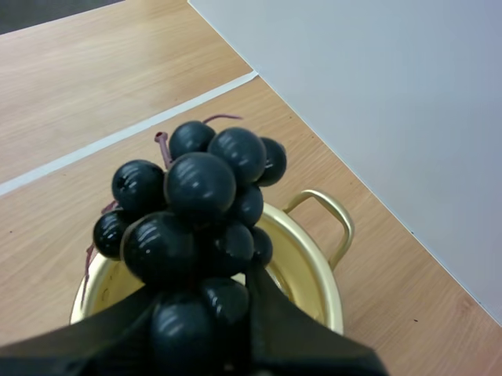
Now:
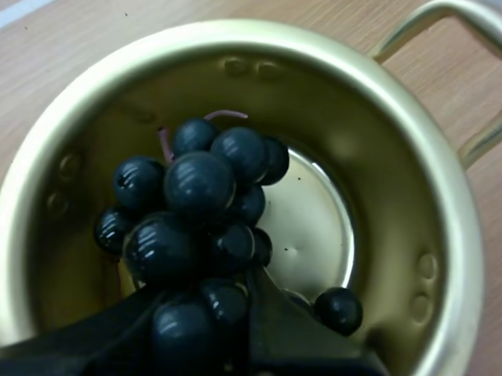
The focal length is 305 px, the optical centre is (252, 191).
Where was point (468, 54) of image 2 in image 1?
[349, 191]
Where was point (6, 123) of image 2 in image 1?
[44, 240]
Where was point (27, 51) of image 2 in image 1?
[64, 190]
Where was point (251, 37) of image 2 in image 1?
hidden
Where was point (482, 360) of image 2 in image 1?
out of view
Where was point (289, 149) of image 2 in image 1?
hidden
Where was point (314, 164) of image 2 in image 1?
hidden
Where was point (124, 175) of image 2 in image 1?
on the gripper
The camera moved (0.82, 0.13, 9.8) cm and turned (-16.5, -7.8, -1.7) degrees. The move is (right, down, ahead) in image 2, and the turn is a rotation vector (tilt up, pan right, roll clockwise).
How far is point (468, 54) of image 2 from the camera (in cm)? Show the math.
Match in image 1: (349, 191)
Lens distortion: small
Without the rotation = (349, 191) rotated by (16.5, 7.8, 1.7) degrees = (404, 102)
Shift in x = 404 − 468 = -64 px
Pixels from centre = 404 − 252 = 152 px
Depth = (focal length × move right − pixels from centre × move ahead) / shift = (305 × 0.82 − 152 × 9.8) / (-64) = (250.1 − 1489.6) / (-64) = -1239.5 / (-64) = 19.4 cm
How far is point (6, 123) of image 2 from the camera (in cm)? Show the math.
Match in image 1: (44, 240)
Lens distortion: small
Without the rotation = (44, 240) rotated by (16.5, 7.8, 1.7) degrees = (100, 146)
Shift in x = 100 − 6 = 94 px
Pixels from centre = 100 − 252 = -152 px
Depth = (focal length × move right − pixels from centre × move ahead) / shift = (305 × 0.82 − (-152) × 9.8) / 94 = (250.1 − (-1489.6)) / 94 = 1739.7 / 94 = 18.5 cm
